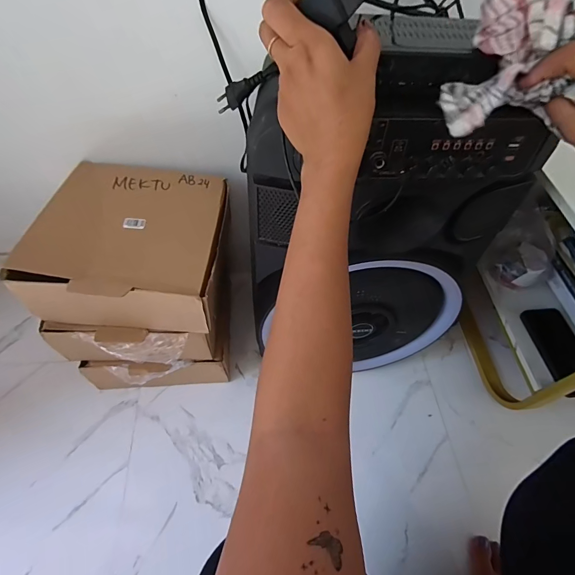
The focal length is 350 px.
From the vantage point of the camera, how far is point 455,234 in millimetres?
450

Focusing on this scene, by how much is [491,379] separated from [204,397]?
59.7 cm

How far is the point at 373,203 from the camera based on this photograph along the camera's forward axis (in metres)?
0.399

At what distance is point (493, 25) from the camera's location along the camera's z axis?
29.4 cm

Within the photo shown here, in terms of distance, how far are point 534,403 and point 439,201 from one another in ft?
1.407

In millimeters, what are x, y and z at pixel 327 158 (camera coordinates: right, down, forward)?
(31, -98, 273)

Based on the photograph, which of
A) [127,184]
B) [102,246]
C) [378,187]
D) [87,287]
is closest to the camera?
[378,187]

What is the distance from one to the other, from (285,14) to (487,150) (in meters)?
0.226

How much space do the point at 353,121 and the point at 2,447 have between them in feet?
2.602

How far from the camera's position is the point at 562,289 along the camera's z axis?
2.217ft

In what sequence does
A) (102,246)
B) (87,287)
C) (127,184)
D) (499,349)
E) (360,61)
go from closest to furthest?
(360,61)
(87,287)
(102,246)
(127,184)
(499,349)

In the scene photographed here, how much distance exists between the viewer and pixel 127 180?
0.597 m

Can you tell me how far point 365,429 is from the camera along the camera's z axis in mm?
643

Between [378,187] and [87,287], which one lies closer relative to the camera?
[378,187]

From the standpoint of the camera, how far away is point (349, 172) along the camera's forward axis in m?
0.279

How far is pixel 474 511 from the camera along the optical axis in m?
0.579

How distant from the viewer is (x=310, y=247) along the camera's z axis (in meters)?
0.270

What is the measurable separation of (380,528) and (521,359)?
385mm

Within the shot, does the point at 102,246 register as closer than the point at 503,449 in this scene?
Yes

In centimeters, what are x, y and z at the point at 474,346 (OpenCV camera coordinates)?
(42.2, 13.7, 77.4)

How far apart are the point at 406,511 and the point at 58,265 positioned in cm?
66.7

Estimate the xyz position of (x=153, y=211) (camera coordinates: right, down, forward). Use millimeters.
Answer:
(-217, -120, 573)

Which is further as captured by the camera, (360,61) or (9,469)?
(9,469)
